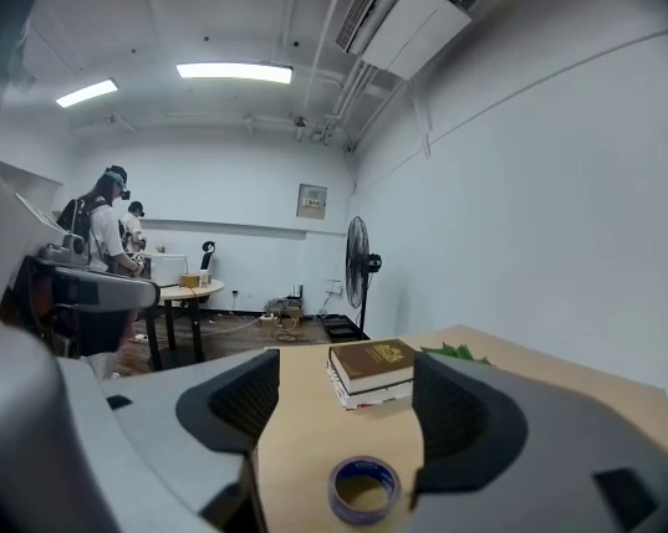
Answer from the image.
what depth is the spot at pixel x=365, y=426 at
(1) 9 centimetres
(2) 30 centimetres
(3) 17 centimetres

(2)

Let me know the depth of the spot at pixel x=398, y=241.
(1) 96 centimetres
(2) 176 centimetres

(2)

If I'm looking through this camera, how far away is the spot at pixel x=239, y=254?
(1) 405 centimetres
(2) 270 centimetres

(2)

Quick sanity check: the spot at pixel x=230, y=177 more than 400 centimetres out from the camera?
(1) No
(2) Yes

(1)

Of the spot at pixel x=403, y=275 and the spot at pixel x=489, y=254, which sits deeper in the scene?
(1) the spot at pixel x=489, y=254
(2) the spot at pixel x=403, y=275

(2)

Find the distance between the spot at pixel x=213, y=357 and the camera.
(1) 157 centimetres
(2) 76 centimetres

(1)

